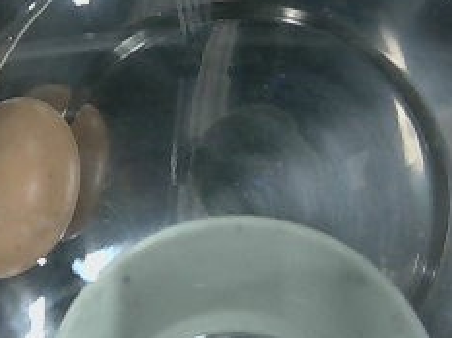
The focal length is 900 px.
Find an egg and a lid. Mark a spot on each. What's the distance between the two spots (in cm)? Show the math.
Egg: at (8, 191), depth: about 26.8 cm
Lid: at (348, 2), depth: about 27.3 cm
Gap across the image: about 11.7 cm
Depth gap = 27.3 - 26.8 = 0.5 cm
Straight-line distance = sqrt(gap across the image^2 + depth gap^2) = sqrt(11.7^2 + 0.5^2) = 11.7 cm
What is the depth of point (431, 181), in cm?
28.8
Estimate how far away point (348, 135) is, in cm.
29.3
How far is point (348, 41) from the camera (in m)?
0.283
